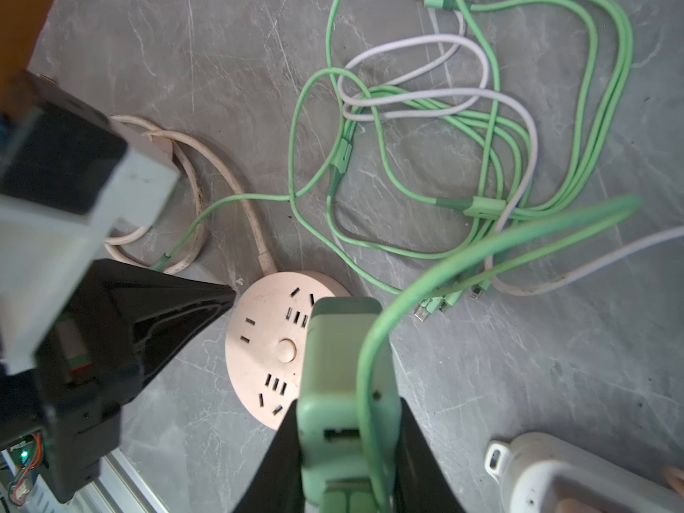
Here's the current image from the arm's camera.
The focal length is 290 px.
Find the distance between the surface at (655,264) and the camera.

Approx. 15.8 cm.

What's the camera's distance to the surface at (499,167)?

Approx. 18.2 cm.

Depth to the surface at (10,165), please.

Approx. 8.5 cm.

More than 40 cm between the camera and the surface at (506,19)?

No.

